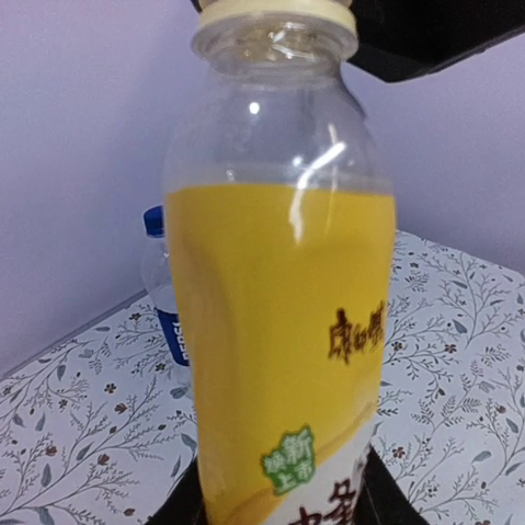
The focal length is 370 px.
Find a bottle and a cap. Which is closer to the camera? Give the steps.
Bottle: at (281, 203), depth ≈ 4.7 cm
Cap: at (153, 224), depth ≈ 31.4 cm
Comparison: 4.7 < 31.4
Closer to the camera: bottle
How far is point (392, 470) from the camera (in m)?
0.329
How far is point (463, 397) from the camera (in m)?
0.397
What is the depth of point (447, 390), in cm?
40.9
